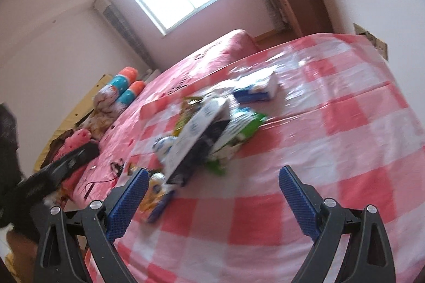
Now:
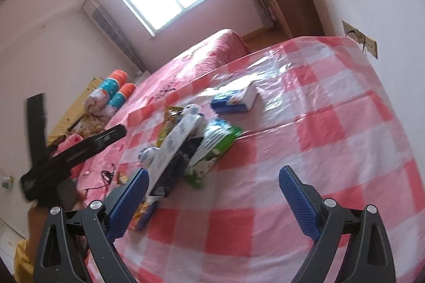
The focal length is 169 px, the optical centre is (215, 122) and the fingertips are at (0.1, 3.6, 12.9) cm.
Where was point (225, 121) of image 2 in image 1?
[249, 108]
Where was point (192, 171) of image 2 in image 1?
[215, 157]
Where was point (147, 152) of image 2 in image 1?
[163, 141]
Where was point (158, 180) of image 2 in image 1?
[177, 167]
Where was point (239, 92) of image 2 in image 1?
[262, 81]
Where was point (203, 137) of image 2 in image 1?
[229, 121]
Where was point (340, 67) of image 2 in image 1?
[357, 60]
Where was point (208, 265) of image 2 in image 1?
[231, 257]
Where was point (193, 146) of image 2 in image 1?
[218, 130]
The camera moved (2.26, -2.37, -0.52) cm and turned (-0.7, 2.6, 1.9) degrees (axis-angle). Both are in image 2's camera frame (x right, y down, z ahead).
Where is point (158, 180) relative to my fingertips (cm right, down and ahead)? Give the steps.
Match in image 1: (177, 167)
Lens distortion: too large to triangulate
Depth by eye ≈ 22.0 cm
Right of the camera ≈ -8.1 cm
Down from the camera ≈ 8.1 cm
Offset = (right, down, depth) - fingertips = (-8.1, 8.1, 22.0) - (0.1, 3.6, 12.9) = (-8.2, 4.5, 9.1) cm
Between the fingers? no
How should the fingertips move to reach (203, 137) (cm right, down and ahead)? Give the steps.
Match in image 1: (229, 121)
Lens distortion: small
Corrected for the turn = (229, 121) rotated by (0.7, -2.6, -1.9) degrees = (221, 119)
Parallax in x = 221 - 203 = 18 px
Pixels from centre = 221 - 215 = 6 px
Depth = (focal length · move right - pixels from centre · move ahead) / parallax = (169 · 2.26 - 6 · (-0.52)) / 18 = (381.94 - (-3.12)) / 18 = 385.06 / 18 = 21.4 cm
Right of the camera = (x - centre x) · depth / focal length = (203 - 215) · 21.4 / 169 = -1.5 cm
Down from the camera = (y - centre y) · depth / focal length = (137 - 122) · 21.4 / 169 = 1.9 cm
Offset = (right, down, depth) - fingertips = (-1.5, 1.9, 21.4) - (0.1, 3.6, 12.9) = (-1.6, -1.7, 8.5) cm
Between the fingers? no
